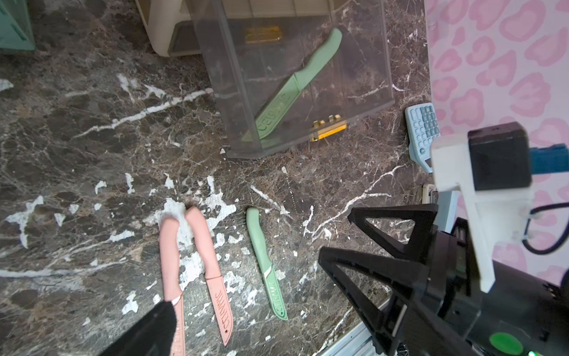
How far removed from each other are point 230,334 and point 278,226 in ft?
0.470

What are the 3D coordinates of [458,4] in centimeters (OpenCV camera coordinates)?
(44.6, -41.6, 59.8)

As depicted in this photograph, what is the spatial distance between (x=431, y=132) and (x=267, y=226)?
464 millimetres

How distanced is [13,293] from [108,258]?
67 millimetres

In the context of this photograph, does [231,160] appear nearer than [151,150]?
No

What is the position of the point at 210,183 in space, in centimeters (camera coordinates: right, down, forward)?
(-9.1, 0.7, 29.3)

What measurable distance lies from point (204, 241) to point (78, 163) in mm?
141

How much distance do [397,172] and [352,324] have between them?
304mm

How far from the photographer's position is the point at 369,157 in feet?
1.515

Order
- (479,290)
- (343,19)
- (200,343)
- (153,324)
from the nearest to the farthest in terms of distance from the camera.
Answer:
(153,324)
(479,290)
(343,19)
(200,343)

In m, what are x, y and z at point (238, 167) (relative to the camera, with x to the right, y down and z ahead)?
(-0.060, -0.013, 0.313)

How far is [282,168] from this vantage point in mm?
350

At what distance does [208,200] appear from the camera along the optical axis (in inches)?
11.48

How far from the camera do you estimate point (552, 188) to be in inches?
20.63

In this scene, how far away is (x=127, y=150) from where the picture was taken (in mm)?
248

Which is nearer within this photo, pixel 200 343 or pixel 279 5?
pixel 279 5

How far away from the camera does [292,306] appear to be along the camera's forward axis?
362 millimetres

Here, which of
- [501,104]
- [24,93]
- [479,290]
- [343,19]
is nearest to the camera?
[479,290]

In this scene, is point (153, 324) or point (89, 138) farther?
point (89, 138)

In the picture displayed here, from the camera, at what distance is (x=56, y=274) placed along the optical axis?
8.58 inches

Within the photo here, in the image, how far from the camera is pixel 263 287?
334mm

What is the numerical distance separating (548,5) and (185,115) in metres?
0.741

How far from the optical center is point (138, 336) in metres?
0.075
